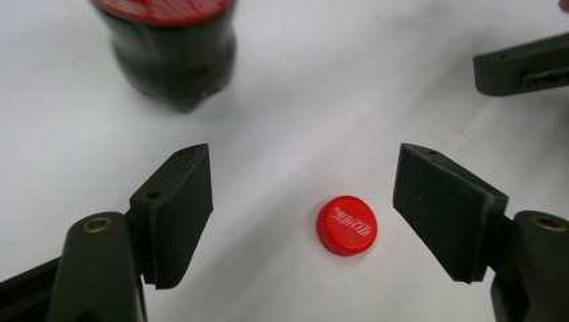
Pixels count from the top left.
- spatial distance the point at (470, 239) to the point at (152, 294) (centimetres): 12.7
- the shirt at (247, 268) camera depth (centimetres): Not in this picture
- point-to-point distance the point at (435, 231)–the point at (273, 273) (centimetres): 8.4
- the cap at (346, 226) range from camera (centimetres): 14.9
